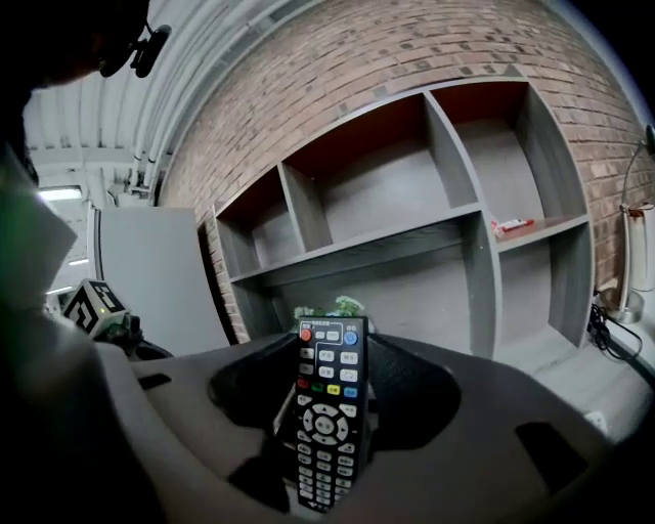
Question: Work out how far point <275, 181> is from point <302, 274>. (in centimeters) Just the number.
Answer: 26.6

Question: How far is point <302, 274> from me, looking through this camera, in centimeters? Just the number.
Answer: 45.1

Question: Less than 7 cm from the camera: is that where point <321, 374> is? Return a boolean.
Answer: false

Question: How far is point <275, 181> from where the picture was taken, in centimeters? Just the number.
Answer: 35.5

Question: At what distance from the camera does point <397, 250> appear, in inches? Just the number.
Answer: 12.9

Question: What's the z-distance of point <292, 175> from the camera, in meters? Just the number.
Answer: 0.312

